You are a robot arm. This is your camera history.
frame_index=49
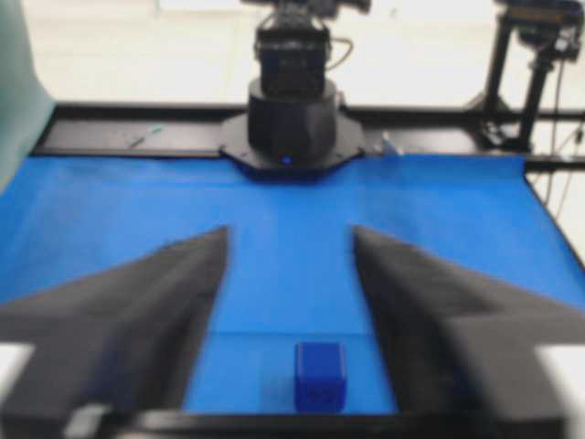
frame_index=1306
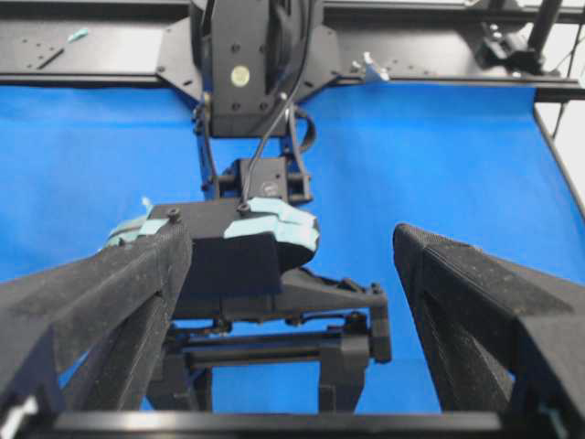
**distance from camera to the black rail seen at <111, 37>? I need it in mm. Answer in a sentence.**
Along the camera's viewing axis, the black rail seen at <111, 37> is 702 mm out.

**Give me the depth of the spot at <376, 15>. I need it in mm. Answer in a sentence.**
The spot at <376, 15> has a depth from the camera of 745 mm.

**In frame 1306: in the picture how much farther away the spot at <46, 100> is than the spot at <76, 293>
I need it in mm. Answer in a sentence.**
The depth gap between the spot at <76, 293> and the farther spot at <46, 100> is 498 mm.

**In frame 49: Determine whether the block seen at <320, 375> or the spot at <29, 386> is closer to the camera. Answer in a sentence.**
From the camera's viewpoint, the closer of the block seen at <320, 375> and the spot at <29, 386> is the spot at <29, 386>.

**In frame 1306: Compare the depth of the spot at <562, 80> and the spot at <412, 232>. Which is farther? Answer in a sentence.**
Given the spot at <562, 80> and the spot at <412, 232>, the farther one from the lens is the spot at <562, 80>.

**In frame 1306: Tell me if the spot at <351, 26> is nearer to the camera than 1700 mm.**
Yes

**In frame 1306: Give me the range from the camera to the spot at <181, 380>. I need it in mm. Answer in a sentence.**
The camera's distance to the spot at <181, 380> comes out to 293 mm.

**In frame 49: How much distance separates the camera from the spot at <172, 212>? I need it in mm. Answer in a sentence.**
The distance from the camera to the spot at <172, 212> is 694 mm.

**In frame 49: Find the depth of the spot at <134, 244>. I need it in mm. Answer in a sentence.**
The range from the camera to the spot at <134, 244> is 643 mm.

